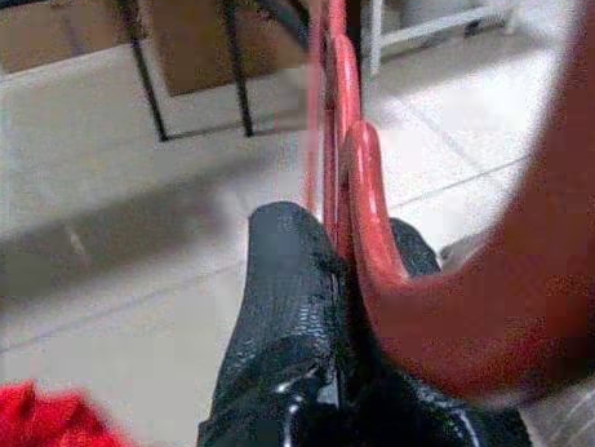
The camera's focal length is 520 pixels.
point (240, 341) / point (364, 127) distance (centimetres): 4
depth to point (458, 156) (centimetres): 124
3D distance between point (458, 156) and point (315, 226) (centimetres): 122
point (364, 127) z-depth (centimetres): 8
